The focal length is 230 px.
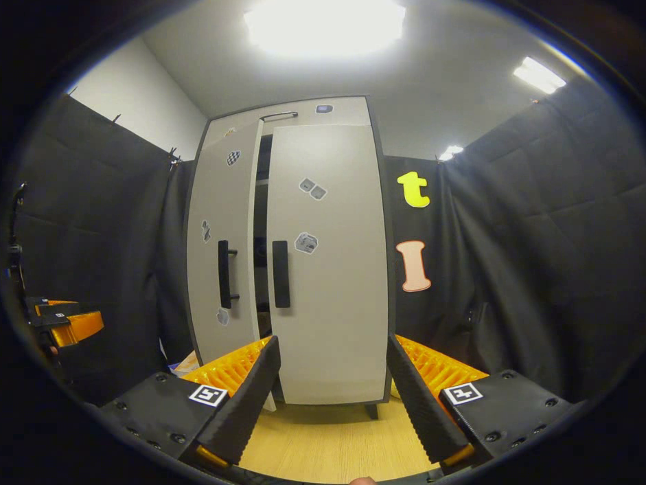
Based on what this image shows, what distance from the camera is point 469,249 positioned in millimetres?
1044

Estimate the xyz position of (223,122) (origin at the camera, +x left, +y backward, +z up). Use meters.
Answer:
(0.336, -0.575, 0.452)

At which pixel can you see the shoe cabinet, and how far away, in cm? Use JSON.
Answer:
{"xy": [304, 269], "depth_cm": 40.9}

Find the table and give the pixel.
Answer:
(331, 441)

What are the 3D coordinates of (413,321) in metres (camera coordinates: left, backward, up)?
(-0.525, -1.124, -0.520)

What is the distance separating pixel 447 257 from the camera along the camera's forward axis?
116.2cm

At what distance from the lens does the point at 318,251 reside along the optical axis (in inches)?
16.42

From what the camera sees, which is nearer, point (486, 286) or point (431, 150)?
point (486, 286)

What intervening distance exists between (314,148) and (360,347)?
496 millimetres

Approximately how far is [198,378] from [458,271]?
4.315ft

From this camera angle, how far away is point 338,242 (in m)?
0.426

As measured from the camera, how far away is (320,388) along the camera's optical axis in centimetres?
38.5

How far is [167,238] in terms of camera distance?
42.56 inches

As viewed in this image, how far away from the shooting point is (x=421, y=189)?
1286 millimetres

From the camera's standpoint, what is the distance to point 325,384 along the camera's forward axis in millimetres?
387

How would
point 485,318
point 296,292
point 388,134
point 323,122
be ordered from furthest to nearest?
point 388,134 > point 485,318 > point 323,122 > point 296,292

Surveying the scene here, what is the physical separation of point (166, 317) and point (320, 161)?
1304mm

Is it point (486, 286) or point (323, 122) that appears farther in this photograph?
point (486, 286)

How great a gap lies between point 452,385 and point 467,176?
4.461 ft
